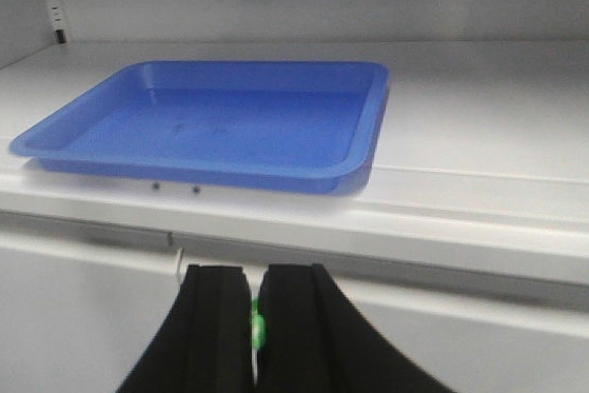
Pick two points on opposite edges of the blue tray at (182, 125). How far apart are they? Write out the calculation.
Physical span ≈ 33.2 cm
Edges: (36, 125), (378, 127)
Span in pixels = sqrt((378 - 36)^2 + (127 - 125)^2) = 342 px
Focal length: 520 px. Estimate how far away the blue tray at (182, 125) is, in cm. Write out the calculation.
Depth = focal length * physical span / span in pixels = 520 * 33.2 / 342 = 50.5 cm
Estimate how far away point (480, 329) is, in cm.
38.4
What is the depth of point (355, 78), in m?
0.580
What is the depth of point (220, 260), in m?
0.449
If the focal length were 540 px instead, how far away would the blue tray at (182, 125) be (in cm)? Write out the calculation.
Depth = focal length * physical span / span in pixels = 540 * 33.2 / 342 = 52.4 cm
